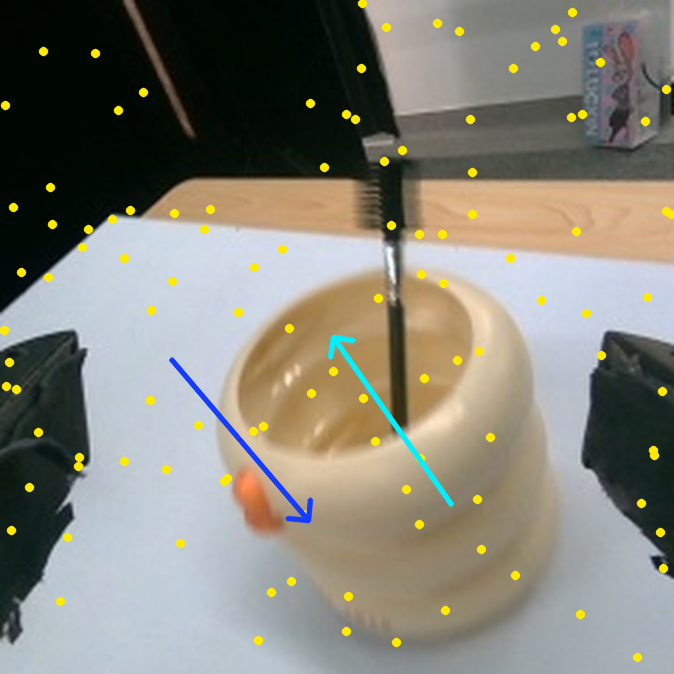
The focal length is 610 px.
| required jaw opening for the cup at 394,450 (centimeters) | 9.7 |
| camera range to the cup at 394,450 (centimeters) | 16.0 |
